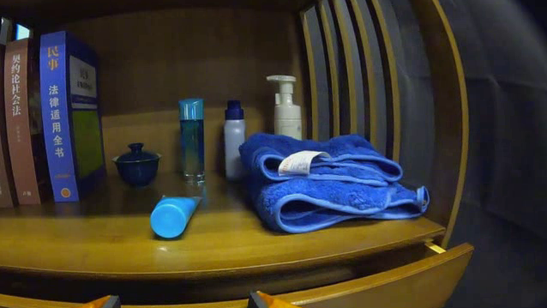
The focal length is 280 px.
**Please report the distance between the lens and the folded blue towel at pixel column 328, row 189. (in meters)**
0.251 m

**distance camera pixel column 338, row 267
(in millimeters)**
189 mm

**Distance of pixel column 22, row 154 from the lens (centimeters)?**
26.3 cm

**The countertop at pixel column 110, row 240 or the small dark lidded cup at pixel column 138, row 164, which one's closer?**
The countertop

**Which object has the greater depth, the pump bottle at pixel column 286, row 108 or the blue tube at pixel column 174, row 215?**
The pump bottle

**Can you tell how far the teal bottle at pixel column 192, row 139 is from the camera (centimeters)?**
40.4 cm

